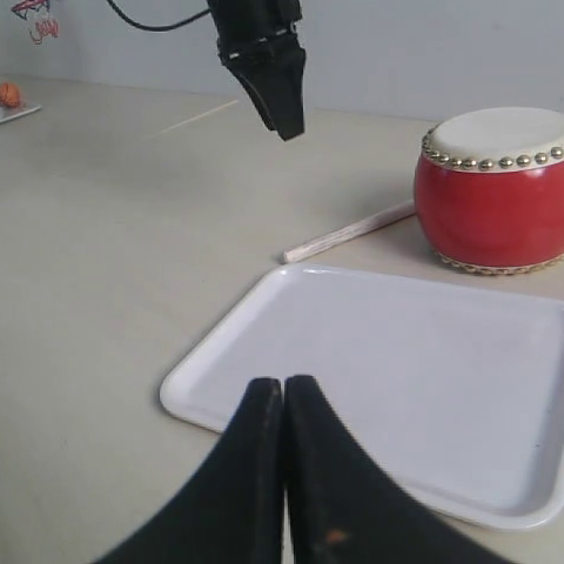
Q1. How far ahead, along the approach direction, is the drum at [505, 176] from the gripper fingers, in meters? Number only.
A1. 0.318

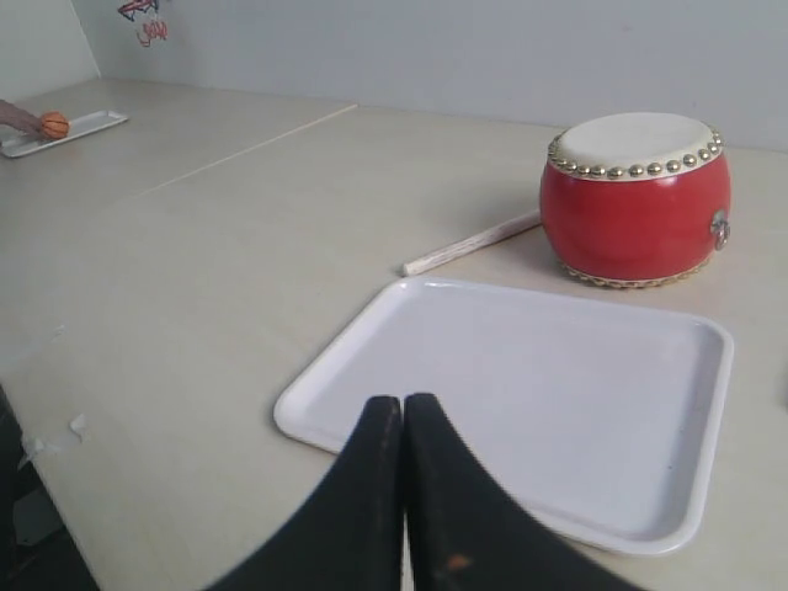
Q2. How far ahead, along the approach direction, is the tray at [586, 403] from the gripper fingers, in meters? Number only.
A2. 0.227

